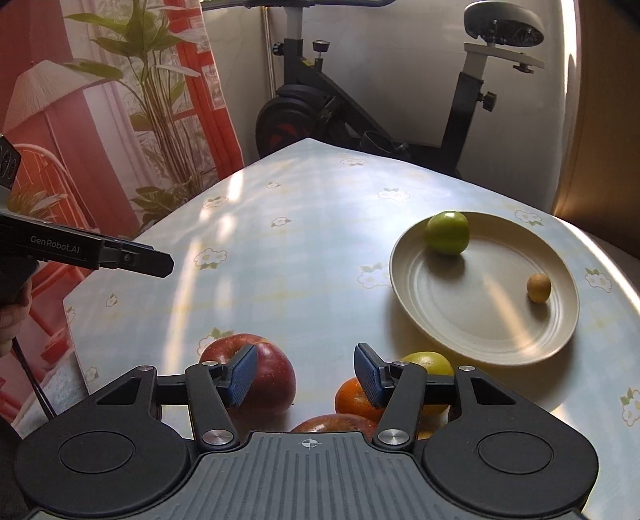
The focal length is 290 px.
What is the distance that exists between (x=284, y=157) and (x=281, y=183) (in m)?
0.124

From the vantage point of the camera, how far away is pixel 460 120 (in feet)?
2.035

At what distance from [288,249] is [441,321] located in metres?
0.192

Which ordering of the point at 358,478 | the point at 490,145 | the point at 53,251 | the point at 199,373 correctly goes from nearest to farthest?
the point at 358,478
the point at 199,373
the point at 53,251
the point at 490,145

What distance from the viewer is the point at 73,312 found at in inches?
13.60

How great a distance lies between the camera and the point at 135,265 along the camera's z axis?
177mm

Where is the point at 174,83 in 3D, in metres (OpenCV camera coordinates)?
(-0.360, -0.535, 0.622)

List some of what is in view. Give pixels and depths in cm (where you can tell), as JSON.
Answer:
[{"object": "black exercise bike", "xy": [360, 120], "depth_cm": 82.5}, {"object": "green apple", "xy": [448, 233], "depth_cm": 27.6}, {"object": "red apple", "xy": [260, 372]}, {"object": "glossy blue floral tablecloth", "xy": [304, 248], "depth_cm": 35.2}]

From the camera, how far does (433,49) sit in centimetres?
72.4

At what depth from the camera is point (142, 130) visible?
62.3cm

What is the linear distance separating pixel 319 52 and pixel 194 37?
15.62 inches

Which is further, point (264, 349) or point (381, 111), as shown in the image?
point (381, 111)

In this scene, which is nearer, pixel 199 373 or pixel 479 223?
pixel 199 373

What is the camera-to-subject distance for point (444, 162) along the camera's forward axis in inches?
28.93

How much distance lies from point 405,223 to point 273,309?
19.4cm

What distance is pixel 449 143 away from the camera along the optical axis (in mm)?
687

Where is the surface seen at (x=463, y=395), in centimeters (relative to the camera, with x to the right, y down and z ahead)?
(4.3, 3.2, 7.1)

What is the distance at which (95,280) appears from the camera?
390 mm
